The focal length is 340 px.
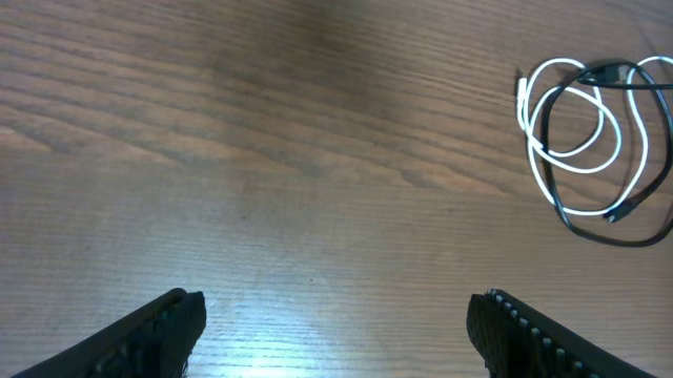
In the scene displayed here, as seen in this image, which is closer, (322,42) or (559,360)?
(559,360)

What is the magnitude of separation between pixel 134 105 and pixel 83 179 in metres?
0.058

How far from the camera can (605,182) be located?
328mm

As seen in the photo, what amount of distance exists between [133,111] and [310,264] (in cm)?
16.2

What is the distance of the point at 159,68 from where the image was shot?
23.3 cm

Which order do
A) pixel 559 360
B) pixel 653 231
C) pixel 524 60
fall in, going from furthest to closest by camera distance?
pixel 653 231 > pixel 524 60 > pixel 559 360

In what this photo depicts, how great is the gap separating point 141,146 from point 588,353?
0.829ft

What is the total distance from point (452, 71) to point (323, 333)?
23.7 cm

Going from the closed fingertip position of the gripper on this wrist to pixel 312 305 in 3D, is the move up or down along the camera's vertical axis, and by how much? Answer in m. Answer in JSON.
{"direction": "down", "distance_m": 0.053}

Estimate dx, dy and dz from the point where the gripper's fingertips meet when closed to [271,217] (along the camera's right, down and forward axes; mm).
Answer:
(-48, -13, 155)

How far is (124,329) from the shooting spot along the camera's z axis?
0.069 metres

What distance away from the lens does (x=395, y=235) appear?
0.273 m

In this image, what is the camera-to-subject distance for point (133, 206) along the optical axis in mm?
228

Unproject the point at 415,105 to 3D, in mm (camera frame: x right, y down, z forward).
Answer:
(63, -69, 279)

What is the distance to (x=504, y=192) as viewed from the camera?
0.299 meters

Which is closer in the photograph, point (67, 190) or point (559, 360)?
point (559, 360)

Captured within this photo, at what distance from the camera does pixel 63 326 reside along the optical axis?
21.7 cm

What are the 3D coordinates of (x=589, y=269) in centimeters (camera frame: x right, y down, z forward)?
(23.7, 7.6, 32.1)

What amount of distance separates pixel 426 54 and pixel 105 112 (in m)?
0.243

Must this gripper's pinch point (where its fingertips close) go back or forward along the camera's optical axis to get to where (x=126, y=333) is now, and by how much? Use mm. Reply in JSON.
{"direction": "back", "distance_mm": 27}

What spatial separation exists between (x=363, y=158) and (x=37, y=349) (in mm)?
249

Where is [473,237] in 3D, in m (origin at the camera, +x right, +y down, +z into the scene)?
(0.115, 0.041, 0.291)

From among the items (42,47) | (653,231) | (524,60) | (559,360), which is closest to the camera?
(559,360)

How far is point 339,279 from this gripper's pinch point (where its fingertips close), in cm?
17.0

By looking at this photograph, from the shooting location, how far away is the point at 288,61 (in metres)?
0.255

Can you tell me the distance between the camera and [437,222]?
11.13 inches

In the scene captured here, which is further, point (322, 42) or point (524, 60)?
point (524, 60)
